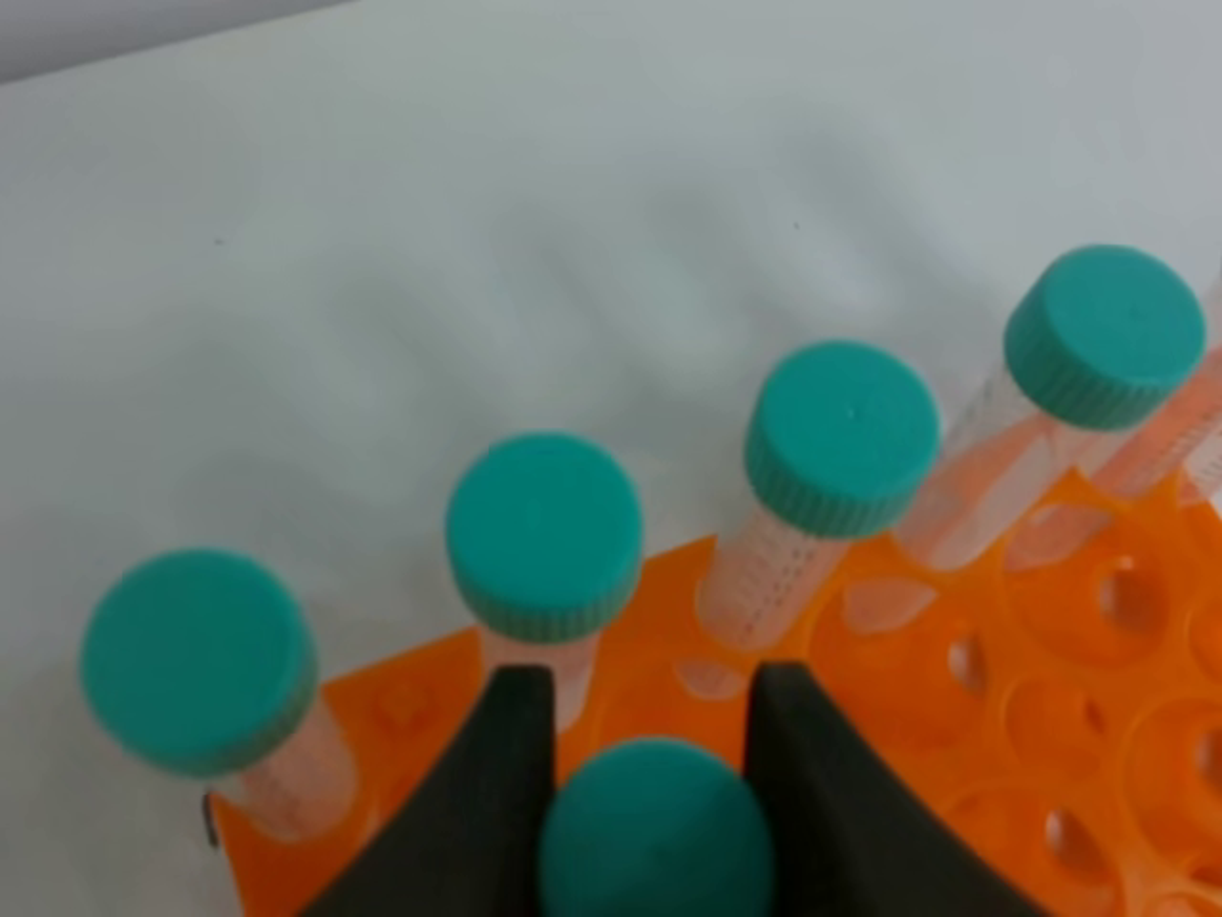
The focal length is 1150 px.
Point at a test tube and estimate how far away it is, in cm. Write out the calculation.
Location: (655, 831)
Endpoints: (545, 828), (766, 828)
Apparent size = 766 - 545 = 221 px
Real size ≈ 2.0 cm
Depth = focal length · real size / apparent size = 1150 · 2.0 / 221 = 10.4 cm
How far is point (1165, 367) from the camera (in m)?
0.148
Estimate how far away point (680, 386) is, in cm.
28.5
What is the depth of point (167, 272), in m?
0.277
